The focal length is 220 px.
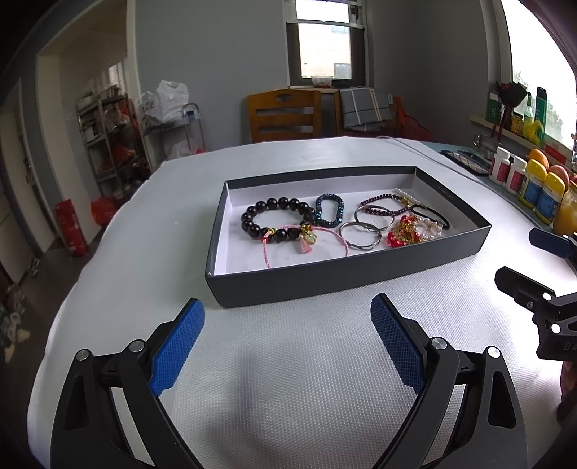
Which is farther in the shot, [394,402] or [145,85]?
[145,85]

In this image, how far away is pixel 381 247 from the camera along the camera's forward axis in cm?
21.8

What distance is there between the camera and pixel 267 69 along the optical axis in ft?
3.254

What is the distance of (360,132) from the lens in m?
1.101

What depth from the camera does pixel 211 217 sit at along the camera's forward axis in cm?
29.0

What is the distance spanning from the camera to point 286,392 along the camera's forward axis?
11.9 centimetres

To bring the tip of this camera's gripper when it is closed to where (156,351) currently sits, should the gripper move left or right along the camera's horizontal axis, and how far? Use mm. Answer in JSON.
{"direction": "left", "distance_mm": 47}

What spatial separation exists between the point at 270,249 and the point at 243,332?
94mm

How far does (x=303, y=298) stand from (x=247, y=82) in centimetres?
128.1

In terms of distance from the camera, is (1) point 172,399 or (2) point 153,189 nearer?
(1) point 172,399

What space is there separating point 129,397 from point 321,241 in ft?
0.699

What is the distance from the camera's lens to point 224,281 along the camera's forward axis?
152 mm

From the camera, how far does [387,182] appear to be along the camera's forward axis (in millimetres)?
313

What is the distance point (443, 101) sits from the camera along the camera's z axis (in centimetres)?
86.7

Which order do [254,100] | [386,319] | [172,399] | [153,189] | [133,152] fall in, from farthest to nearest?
[133,152] → [254,100] → [153,189] → [172,399] → [386,319]

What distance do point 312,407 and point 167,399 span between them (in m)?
0.102

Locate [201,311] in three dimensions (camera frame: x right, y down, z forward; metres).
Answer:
(-0.045, 0.038, 0.105)

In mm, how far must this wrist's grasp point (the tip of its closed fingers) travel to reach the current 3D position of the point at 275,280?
31

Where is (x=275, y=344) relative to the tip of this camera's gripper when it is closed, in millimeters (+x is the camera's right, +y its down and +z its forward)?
(-9, 43, 18)

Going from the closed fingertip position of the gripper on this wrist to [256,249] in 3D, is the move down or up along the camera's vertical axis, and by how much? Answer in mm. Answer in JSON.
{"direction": "up", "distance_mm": 23}

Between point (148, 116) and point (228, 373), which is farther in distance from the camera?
point (148, 116)

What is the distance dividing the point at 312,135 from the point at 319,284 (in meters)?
1.163

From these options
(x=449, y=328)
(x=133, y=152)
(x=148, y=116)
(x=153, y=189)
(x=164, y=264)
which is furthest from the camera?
(x=133, y=152)

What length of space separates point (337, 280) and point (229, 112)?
1.269 meters

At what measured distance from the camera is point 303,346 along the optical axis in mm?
146

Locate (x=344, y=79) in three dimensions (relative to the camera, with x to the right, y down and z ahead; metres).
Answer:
(0.363, -1.022, 1.123)

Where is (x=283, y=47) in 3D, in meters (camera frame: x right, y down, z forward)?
(-0.029, -1.093, 0.917)
